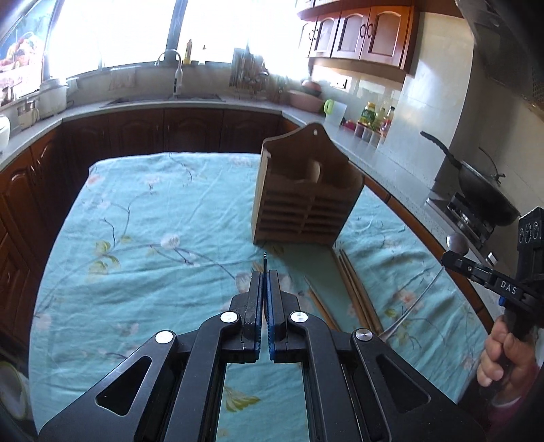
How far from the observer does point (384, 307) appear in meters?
0.263

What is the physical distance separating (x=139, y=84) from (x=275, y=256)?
169.8cm

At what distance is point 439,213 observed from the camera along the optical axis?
46.6 cm

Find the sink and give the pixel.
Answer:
(170, 97)

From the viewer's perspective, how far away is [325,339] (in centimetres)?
6.6

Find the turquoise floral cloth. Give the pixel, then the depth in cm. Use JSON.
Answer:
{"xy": [143, 218], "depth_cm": 31.4}

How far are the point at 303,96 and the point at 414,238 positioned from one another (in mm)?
1420

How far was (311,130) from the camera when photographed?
0.926 ft

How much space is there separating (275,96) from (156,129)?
95.6cm

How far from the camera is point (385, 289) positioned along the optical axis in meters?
0.291

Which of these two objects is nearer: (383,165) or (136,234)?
(136,234)

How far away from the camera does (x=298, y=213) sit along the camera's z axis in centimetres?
29.6

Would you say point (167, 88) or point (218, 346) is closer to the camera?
point (218, 346)

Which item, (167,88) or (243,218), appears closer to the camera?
(243,218)

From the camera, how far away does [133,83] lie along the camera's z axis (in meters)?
1.123

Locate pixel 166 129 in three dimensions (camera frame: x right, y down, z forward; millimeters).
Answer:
(-550, -541, 1040)

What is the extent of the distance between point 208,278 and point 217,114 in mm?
1102

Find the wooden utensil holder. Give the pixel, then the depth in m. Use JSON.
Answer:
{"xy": [303, 194], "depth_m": 0.275}

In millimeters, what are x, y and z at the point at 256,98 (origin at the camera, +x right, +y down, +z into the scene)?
(-44, -958, 1415)

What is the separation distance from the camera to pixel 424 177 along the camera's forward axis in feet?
2.238
